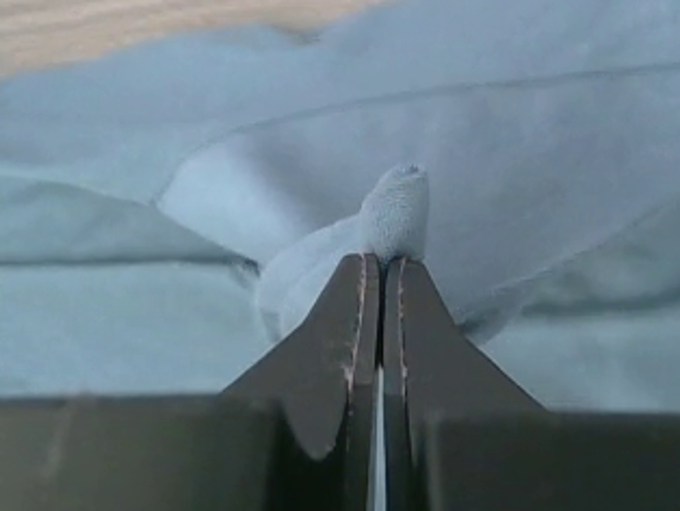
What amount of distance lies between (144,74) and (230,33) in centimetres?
5.2

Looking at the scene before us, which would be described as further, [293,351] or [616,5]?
[616,5]

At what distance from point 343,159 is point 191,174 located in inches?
3.03

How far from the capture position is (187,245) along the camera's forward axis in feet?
1.348

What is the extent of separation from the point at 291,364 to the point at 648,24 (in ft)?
0.873

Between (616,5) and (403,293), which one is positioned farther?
(616,5)

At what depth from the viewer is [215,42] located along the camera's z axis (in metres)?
0.406

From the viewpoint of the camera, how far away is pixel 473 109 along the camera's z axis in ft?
1.113

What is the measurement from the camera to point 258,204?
0.374m

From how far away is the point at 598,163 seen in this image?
1.037ft

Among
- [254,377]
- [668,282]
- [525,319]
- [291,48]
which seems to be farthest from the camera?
[291,48]

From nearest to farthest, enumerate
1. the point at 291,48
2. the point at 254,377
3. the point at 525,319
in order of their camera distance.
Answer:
the point at 254,377, the point at 525,319, the point at 291,48

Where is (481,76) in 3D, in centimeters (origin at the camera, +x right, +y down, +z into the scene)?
(5.8, -7.3, 33.9)

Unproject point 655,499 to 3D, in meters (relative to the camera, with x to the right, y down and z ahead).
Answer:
(0.012, 0.009, 0.033)

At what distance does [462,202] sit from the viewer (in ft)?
1.107

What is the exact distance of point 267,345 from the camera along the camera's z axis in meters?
0.389

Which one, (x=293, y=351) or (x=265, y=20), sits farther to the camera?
(x=265, y=20)

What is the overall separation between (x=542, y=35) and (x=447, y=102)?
0.154 feet

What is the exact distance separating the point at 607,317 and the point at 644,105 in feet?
0.266

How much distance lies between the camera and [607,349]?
316mm

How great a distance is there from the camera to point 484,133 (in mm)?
337

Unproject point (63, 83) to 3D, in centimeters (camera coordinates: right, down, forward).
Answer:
(-14.6, -9.2, 45.2)
